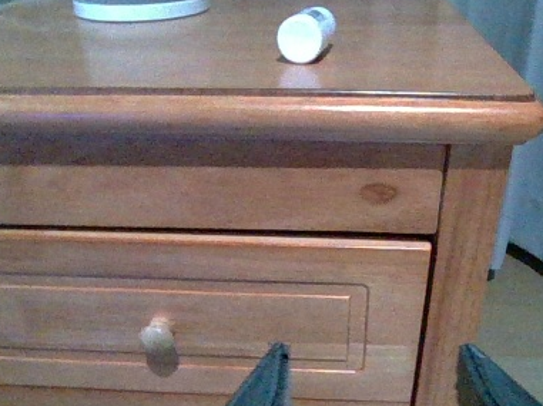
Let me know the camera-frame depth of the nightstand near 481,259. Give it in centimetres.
Somewhere near 37.1 centimetres.
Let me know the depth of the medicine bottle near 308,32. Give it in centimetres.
Somewhere near 35.8 centimetres.
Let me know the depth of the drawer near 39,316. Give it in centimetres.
Somewhere near 41.3 centimetres.
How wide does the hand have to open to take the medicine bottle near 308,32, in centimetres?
3.0 centimetres or so.
